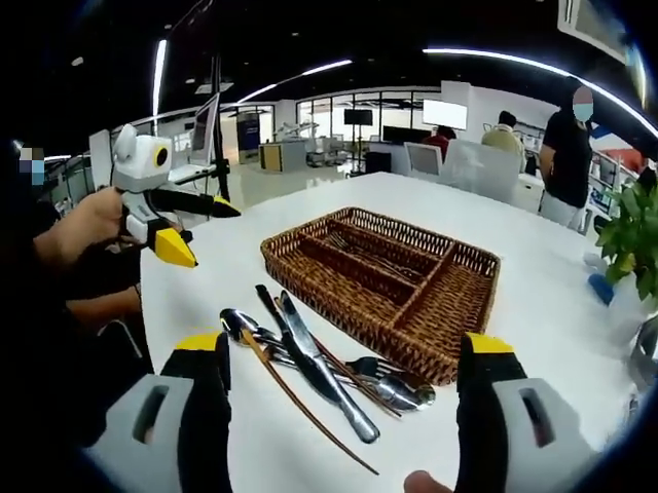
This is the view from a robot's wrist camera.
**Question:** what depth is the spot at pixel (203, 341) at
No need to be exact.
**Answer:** 3 in.

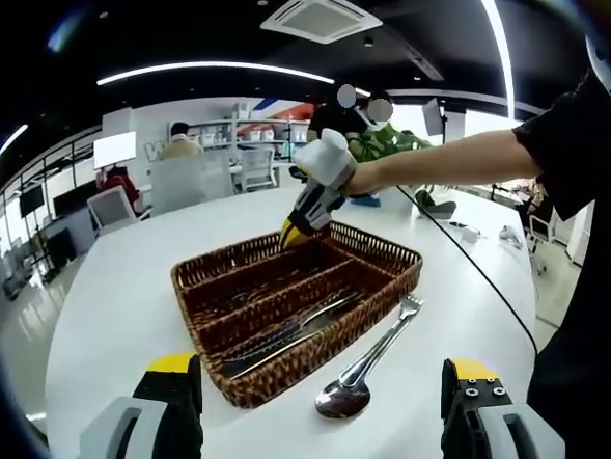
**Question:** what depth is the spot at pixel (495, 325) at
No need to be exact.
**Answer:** 9 in.

